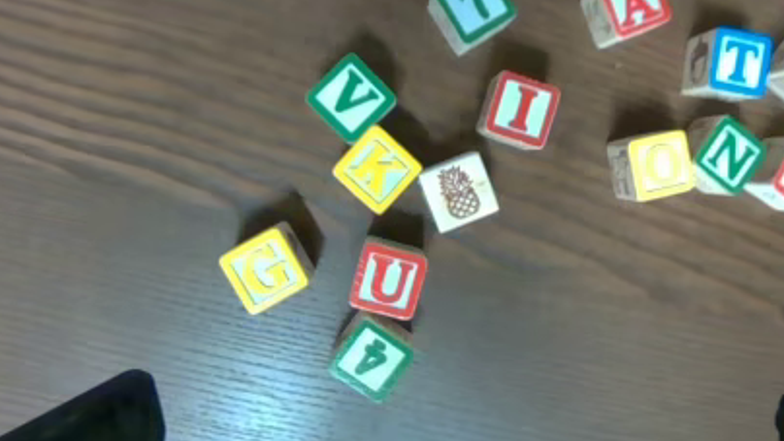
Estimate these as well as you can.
Q1. With zero at the image's left edge, would a horizontal ruler reading at the yellow-faced cube at (375,168) exceed one at the yellow cube at (651,164)?
A1. no

Q2. Which direction, right or left, must x grow across the image so that the yellow cube at (651,164) gets a smaller x than the yellow-faced cube at (375,168)?
A2. left

